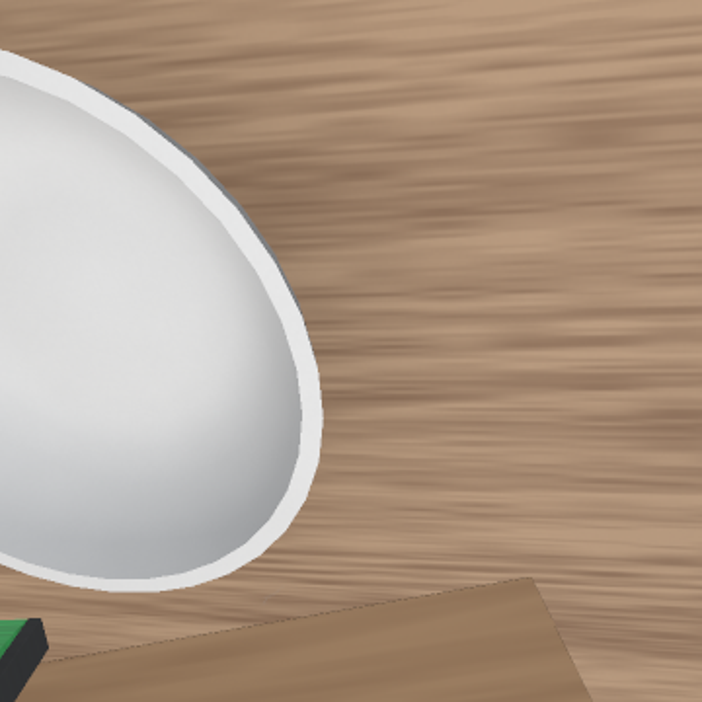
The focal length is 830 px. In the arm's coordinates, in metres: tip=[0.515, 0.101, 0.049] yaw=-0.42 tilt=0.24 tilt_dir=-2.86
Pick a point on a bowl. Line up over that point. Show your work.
Bowl: at (57, 324)
Going straight down, the gripper lands at: (446, 438)
Gap right in the picture ≈ -0.065 m
Gap up in the picture ≈ 0.019 m
Picture right, in the arm's axes = (cos(yaw), sin(yaw)) = (cos(-0.42), sin(-0.42)) = (0.913, -0.408)
Picture up, in the arm's axes = (-sin(yaw), cos(yaw)) = (0.408, 0.913)
Move = gap right * picture right + gap up * picture up = -0.065 * (0.913, -0.408) + 0.019 * (0.408, 0.913) = (-0.052, 0.044) m
Goal = tip + move = (0.515, 0.101) + (-0.052, 0.044) = (0.463, 0.145) m
Length of the move = sqrt((-0.052)^2 + 0.044^2) = 0.068 m
Lined up to begin with (within 0.02 m)? 0.068 >= 0.02, so no
